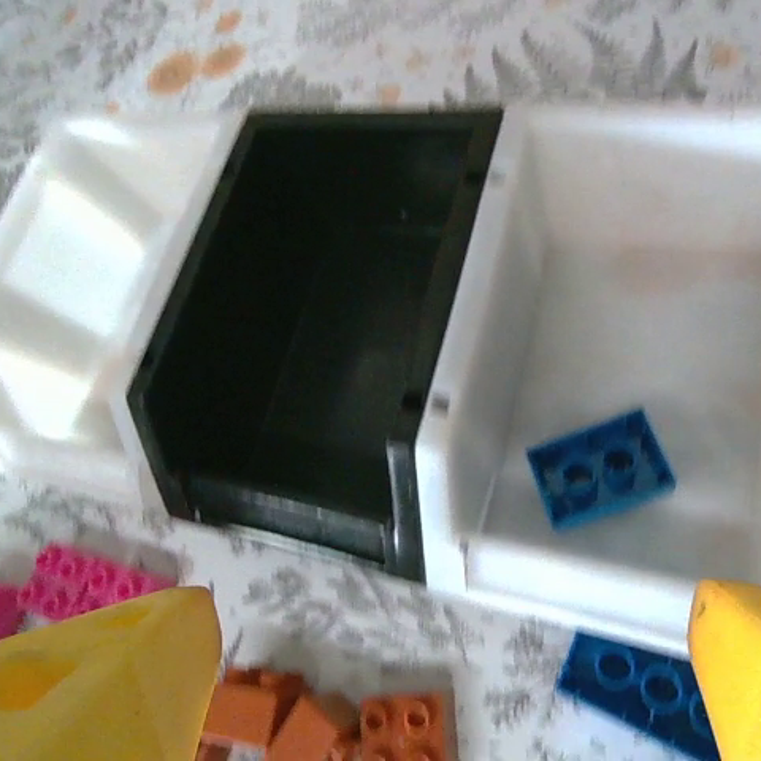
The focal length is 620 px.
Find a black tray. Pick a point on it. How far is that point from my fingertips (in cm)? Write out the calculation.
Where the fingertips would meet: pixel (454, 615), depth ≈ 9.3 cm
Black tray: pixel (278, 389), depth ≈ 30.9 cm
Forward = object depth - fingertip depth = 30.9 - 9.3 = 21.6 cm
Right of the fingertips ≈ -8.5 cm
Down from the fingertips ≈ -3.1 cm
Distance = √(forward² + right² + down²) = √(21.6² + (-8.5)² + (-3.1)²) = 23.4 cm
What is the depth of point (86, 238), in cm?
34.1
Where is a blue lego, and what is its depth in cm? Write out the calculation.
Location: (606, 468)
Opposite edges: (541, 491), (660, 449)
Span in the image = √((660 - 541)² + (491 - 449)²) = 126 px
Physical span ≈ 4.7 cm
Depth = focal length · physical span / span in the image = 620 · 4.7 / 126 = 23.1 cm
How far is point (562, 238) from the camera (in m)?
0.290
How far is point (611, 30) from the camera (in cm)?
34.2
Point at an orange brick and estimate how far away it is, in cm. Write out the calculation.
Location: (401, 725)
Opposite edges: (360, 726), (454, 726)
Span in the image = 454 - 360 = 94 px
Physical span ≈ 3.4 cm
Depth = focal length · physical span / span in the image = 620 · 3.4 / 94 = 22.4 cm
